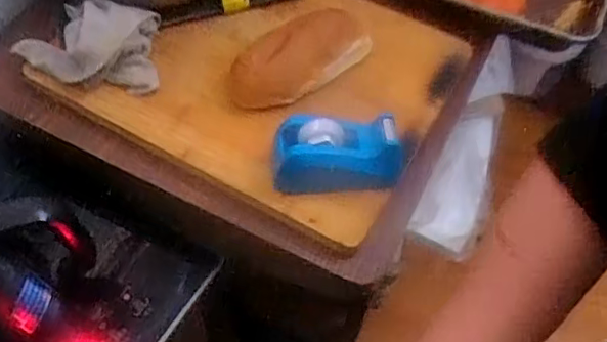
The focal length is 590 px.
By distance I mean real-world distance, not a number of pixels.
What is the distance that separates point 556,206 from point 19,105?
1.667ft

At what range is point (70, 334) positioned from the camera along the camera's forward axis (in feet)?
1.846

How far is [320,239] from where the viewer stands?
521 millimetres

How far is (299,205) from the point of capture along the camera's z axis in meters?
0.529

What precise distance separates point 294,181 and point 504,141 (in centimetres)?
71.1

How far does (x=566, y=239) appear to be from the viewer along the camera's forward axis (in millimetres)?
347

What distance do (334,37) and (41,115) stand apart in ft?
0.994

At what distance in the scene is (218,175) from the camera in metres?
0.549

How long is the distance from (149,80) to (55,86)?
0.304ft

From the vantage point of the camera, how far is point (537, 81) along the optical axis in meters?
1.464

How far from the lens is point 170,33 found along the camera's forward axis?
0.617m

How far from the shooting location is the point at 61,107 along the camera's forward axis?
584 mm

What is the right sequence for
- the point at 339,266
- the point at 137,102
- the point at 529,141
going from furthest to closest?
the point at 529,141
the point at 137,102
the point at 339,266

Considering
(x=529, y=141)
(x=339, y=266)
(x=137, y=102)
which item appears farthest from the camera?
(x=529, y=141)

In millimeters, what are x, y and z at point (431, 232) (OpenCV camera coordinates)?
(206, 100, 944)

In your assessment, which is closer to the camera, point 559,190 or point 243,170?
point 559,190

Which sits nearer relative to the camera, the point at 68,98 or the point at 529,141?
the point at 68,98

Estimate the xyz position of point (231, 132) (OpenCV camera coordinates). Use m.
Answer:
(-0.069, -0.037, 0.563)

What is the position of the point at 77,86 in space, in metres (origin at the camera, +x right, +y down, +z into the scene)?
(-0.224, -0.084, 0.580)

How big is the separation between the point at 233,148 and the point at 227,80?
7.7cm

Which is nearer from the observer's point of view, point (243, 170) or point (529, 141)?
point (243, 170)

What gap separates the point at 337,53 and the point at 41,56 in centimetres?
30.1

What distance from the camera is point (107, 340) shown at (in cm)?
57.7
